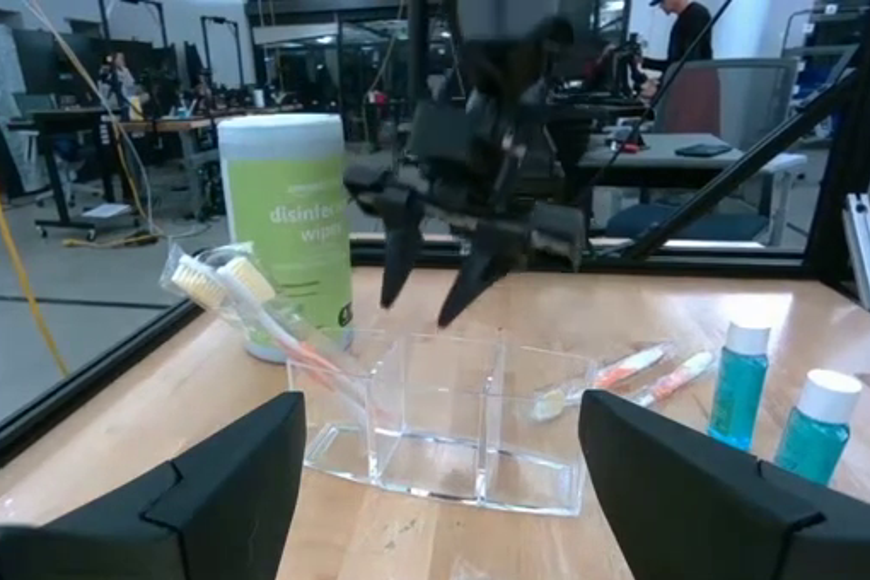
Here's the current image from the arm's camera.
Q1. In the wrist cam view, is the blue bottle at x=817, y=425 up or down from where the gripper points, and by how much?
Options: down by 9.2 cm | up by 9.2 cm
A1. down by 9.2 cm

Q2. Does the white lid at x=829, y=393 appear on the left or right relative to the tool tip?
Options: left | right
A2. right

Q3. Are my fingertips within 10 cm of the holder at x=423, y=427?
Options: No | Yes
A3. No

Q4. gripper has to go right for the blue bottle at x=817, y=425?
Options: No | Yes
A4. Yes

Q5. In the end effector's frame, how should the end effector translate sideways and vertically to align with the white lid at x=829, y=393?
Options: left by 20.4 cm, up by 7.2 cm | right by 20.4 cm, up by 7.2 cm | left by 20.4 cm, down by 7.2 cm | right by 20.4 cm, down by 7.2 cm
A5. right by 20.4 cm, down by 7.2 cm

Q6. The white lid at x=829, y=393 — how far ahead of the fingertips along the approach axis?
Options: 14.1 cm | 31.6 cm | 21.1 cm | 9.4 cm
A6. 14.1 cm

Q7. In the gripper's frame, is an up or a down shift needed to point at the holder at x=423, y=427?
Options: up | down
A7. down

